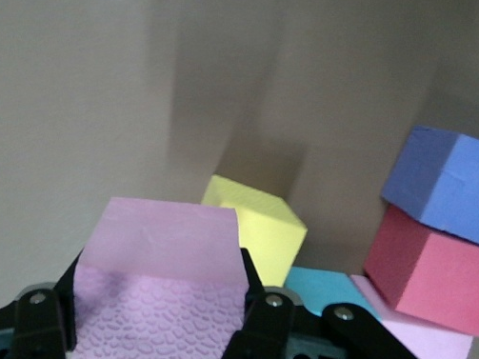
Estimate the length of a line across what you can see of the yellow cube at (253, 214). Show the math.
Physical size ~ 8.0 cm
Edge pixels: (226, 178), (291, 265)
Size in pixels = sqrt((291 - 226)**2 + (265 - 178)**2) = 109 px
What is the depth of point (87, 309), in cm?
12.0
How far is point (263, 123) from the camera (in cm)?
28.1
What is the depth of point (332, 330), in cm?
10.1
